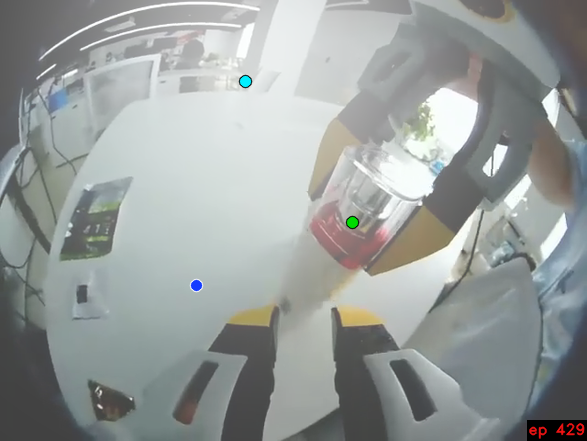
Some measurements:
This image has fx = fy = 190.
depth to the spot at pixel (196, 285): 17cm.
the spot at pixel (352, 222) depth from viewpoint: 8cm.
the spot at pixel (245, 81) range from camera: 214cm.
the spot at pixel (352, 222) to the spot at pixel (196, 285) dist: 17cm.
